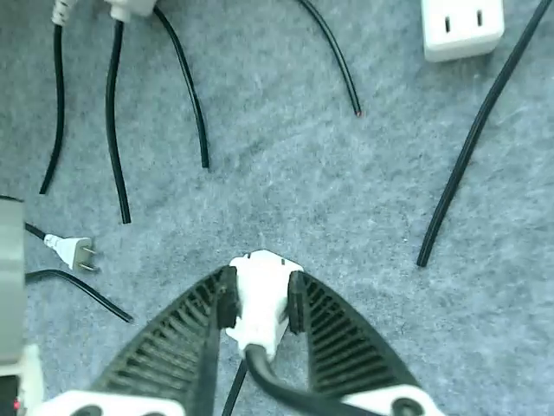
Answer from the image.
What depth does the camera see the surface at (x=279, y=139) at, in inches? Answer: 8.5 in
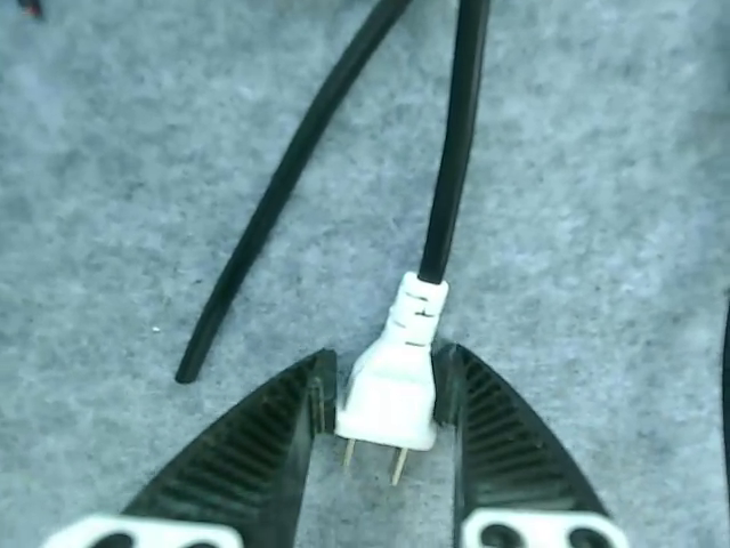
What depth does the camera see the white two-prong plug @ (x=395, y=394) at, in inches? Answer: 4.3 in
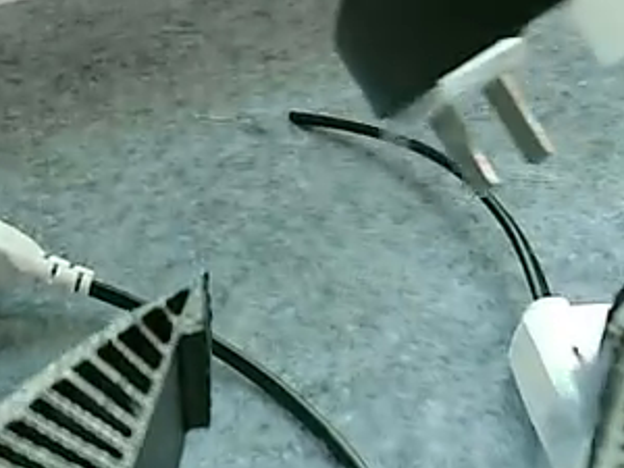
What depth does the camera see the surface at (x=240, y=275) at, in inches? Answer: 10.9 in
